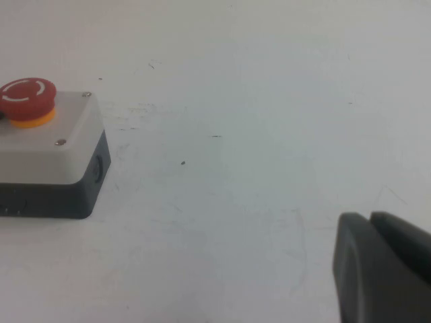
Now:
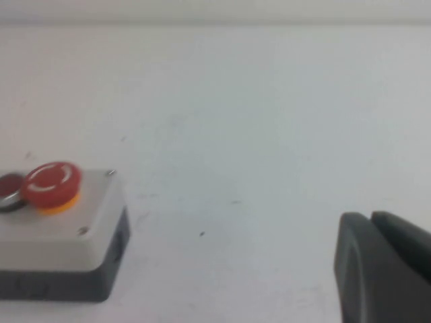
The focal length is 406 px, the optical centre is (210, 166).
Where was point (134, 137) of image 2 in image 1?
[114, 75]
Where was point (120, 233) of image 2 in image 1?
[100, 157]
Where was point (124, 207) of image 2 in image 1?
[103, 131]
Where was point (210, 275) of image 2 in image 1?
[191, 197]
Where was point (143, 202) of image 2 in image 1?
[123, 133]
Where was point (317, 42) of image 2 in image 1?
out of view
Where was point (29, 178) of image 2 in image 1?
[3, 90]
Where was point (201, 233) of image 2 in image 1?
[182, 162]
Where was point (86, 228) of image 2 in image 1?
[63, 140]
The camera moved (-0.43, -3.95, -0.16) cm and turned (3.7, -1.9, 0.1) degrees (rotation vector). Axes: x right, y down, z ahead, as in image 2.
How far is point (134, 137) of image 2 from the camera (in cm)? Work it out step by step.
Match in image 1: (114, 75)
Lens distortion: small
With the camera's turn undone = (114, 75) rotated by (-3.7, 1.9, -0.1) degrees = (129, 103)
Parallax in y = 103 - 137 = -34 px
Pixels from centre = 103 - 166 = -63 px
Depth = (focal length * move down - pixels from centre * move ahead) / parallax = (406 * (-3.95) - (-63) * (-0.16)) / (-34) = (-1603.7 - 10.08) / (-34) = -1613.78 / (-34) = 47.5 cm
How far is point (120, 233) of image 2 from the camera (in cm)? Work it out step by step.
Match in image 1: (100, 157)
Lens distortion: small
With the camera's turn undone = (100, 157) rotated by (-3.7, 1.9, -0.1) degrees = (114, 183)
Parallax in y = 183 - 233 = -50 px
Pixels from centre = 183 - 166 = 17 px
Depth = (focal length * move down - pixels from centre * move ahead) / parallax = (406 * (-3.95) - 17 * (-0.16)) / (-50) = (-1603.7 - (-2.72)) / (-50) = -1600.98 / (-50) = 32.0 cm
